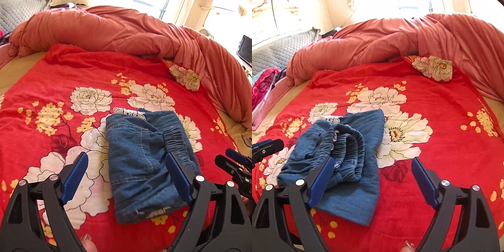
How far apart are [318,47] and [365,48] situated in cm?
29.4

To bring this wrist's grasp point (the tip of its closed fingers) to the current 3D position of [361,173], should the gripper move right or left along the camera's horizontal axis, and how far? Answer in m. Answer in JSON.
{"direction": "left", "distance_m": 0.021}

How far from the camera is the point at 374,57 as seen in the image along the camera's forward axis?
1.577ft

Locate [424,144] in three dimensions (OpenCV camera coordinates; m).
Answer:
(0.091, 0.035, 0.217)

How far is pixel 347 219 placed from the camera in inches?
4.50

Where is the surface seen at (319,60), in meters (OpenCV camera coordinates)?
(-0.329, -0.375, 0.545)

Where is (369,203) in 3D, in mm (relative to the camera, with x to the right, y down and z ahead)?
(-11, 104, 136)

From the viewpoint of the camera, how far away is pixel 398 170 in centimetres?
18.3

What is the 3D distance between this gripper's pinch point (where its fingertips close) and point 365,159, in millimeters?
60

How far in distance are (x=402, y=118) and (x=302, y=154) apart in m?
0.229

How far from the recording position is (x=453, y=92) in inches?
11.99

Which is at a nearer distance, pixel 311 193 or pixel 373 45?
pixel 311 193

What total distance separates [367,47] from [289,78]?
28.24 inches

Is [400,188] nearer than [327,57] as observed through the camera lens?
Yes

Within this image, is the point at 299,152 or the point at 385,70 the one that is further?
the point at 385,70

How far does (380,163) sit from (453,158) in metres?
0.136

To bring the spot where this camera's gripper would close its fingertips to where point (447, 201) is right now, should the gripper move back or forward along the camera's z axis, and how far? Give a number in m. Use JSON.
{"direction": "back", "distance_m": 0.076}

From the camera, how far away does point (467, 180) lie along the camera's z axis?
140mm

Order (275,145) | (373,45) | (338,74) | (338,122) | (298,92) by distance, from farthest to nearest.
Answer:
(298,92), (338,74), (373,45), (338,122), (275,145)

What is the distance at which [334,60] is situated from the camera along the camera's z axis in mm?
527

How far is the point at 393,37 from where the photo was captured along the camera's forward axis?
1.329 ft

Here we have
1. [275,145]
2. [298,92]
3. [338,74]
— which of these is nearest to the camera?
[275,145]

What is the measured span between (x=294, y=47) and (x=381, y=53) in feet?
4.517

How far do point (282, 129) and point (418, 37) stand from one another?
648 mm

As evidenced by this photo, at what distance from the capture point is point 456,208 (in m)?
0.115

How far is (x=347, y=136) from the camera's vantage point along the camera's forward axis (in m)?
0.188

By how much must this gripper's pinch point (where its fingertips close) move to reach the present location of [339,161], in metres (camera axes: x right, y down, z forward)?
(-0.052, 0.015, 0.036)
